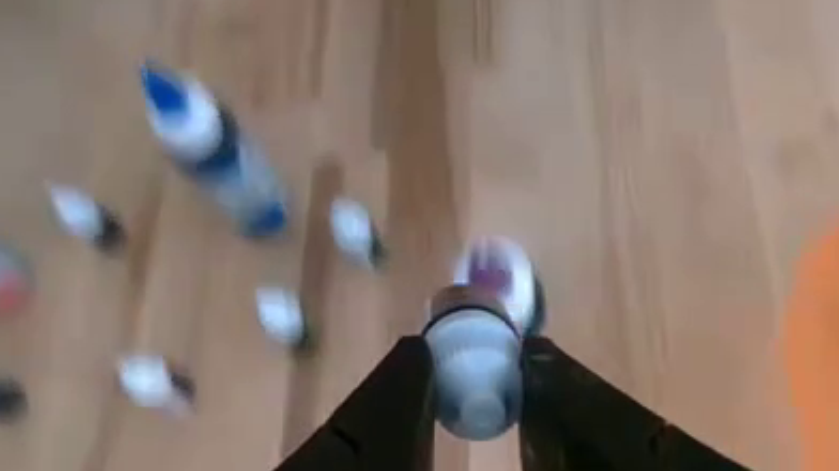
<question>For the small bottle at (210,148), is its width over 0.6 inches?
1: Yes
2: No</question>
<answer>1</answer>
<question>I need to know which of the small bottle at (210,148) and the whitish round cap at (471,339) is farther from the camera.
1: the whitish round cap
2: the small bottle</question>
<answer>2</answer>
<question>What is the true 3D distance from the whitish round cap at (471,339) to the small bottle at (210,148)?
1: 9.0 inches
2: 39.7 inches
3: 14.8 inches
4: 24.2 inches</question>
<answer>1</answer>
